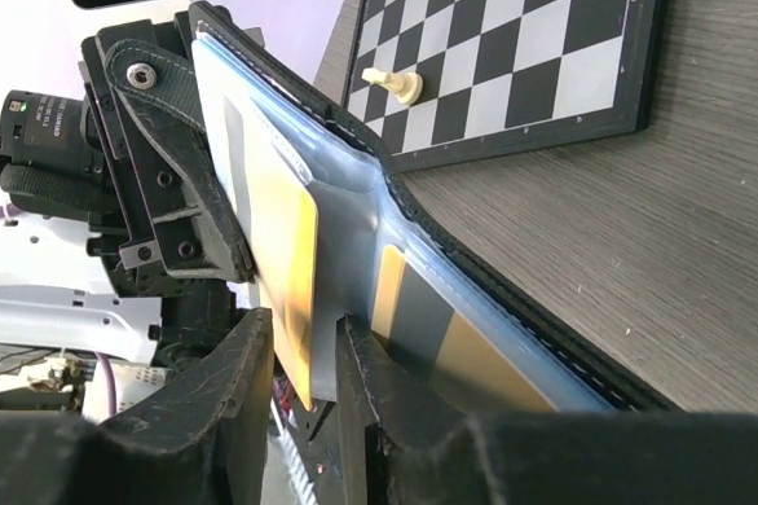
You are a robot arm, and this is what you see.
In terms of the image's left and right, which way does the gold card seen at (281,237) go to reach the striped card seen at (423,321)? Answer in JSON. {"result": "right"}
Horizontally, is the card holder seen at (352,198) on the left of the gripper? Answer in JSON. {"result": false}
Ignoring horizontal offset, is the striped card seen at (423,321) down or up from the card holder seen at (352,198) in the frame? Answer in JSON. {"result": "down"}
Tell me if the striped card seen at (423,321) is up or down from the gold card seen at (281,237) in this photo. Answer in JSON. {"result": "down"}
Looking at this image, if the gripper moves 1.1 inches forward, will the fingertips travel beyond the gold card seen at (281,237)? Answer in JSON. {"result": true}
